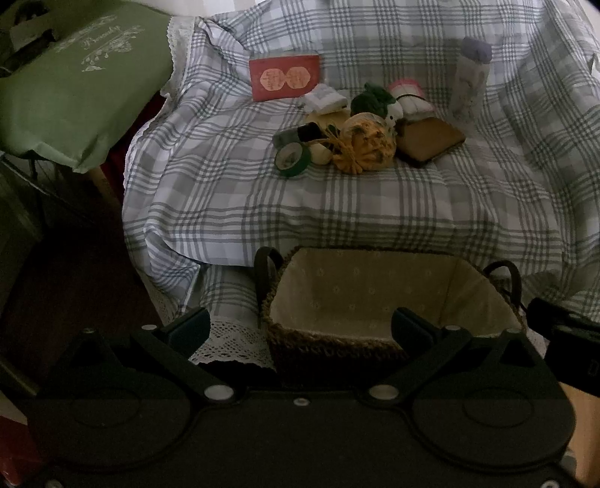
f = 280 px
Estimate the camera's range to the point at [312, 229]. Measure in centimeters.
Roughly 33.2 cm.

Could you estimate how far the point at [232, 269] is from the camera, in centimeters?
Roughly 35.8 cm.

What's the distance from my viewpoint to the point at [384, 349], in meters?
Roughly 0.168 m.

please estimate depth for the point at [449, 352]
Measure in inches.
Roughly 2.9 in.

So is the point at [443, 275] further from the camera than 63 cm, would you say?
No.

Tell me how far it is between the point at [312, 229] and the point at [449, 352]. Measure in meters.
Roughly 0.265 m.

